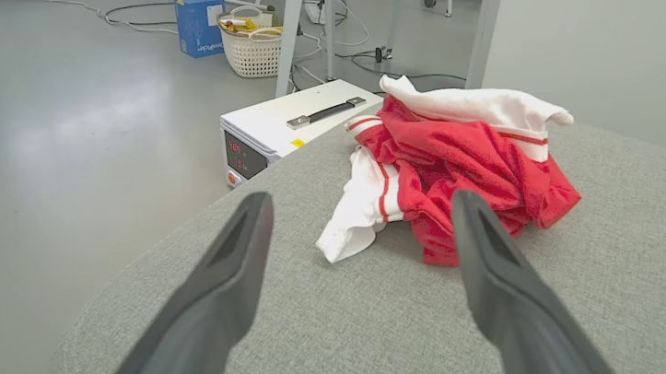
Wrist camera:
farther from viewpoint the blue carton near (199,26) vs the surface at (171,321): The blue carton near (199,26)
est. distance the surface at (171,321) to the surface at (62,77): 172cm
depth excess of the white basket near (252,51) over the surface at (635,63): 79cm
